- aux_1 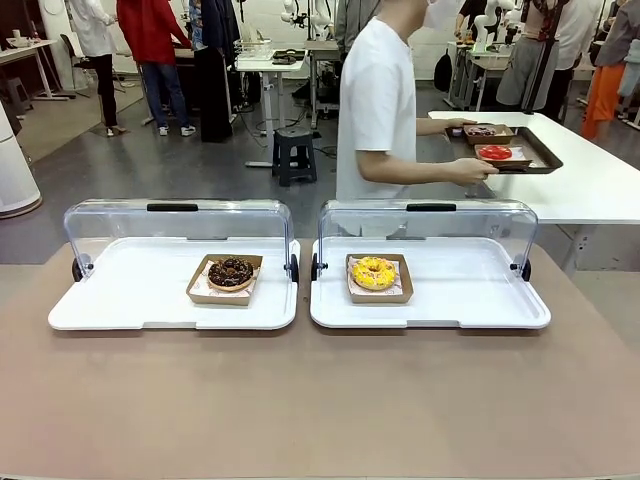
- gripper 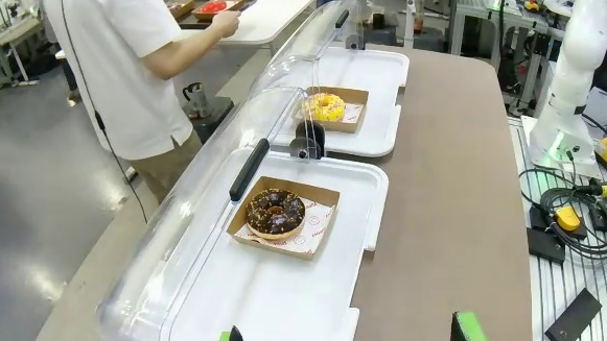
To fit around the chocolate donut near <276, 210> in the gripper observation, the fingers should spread 0.089 meters.
